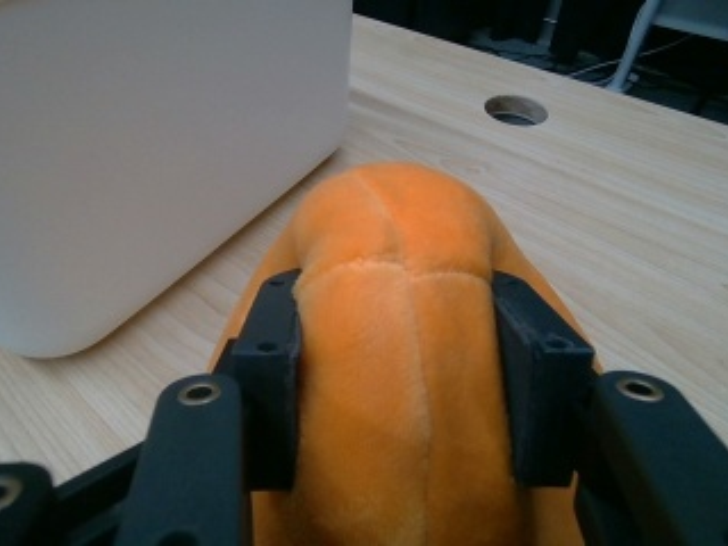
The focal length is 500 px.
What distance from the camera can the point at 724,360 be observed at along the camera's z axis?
23.4 centimetres

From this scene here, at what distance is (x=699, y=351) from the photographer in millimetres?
237

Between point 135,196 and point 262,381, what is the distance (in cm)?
15.6

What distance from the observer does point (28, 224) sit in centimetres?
16.4

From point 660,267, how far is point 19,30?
30.0cm

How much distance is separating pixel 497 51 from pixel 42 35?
2044mm

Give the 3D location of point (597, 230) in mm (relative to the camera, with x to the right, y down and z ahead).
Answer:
(138, -25, 297)

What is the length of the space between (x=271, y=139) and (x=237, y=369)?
0.21m

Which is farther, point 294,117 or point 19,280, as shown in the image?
point 294,117

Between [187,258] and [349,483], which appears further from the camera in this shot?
[187,258]

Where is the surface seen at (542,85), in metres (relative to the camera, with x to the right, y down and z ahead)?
(0.153, -0.161, 0.426)

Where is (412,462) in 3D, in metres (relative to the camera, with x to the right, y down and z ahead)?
(0.007, 0.028, 0.074)

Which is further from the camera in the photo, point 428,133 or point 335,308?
point 428,133

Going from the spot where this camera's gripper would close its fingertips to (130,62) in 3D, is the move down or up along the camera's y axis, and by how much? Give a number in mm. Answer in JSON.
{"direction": "up", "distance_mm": 79}

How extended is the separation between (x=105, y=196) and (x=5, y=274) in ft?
0.14

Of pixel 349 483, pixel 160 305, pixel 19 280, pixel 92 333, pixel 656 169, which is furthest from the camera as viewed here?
pixel 656 169

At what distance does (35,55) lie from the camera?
0.13 meters

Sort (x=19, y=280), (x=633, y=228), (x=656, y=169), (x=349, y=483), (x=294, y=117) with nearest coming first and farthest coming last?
(x=349, y=483) < (x=19, y=280) < (x=294, y=117) < (x=633, y=228) < (x=656, y=169)

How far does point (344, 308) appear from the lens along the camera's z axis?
8.1 centimetres

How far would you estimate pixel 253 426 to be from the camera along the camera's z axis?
0.07m

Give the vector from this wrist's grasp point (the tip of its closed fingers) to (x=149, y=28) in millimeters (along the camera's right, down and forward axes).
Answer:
(-79, -90, 54)

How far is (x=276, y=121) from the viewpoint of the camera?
0.25 m

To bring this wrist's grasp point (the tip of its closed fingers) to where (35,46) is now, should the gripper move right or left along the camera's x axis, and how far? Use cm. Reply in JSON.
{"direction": "left", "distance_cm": 9.4}

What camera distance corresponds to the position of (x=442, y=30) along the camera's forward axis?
1731mm

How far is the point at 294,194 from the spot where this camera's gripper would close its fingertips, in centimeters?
20.9

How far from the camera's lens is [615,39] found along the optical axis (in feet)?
5.84

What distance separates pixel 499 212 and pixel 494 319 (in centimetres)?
23.0
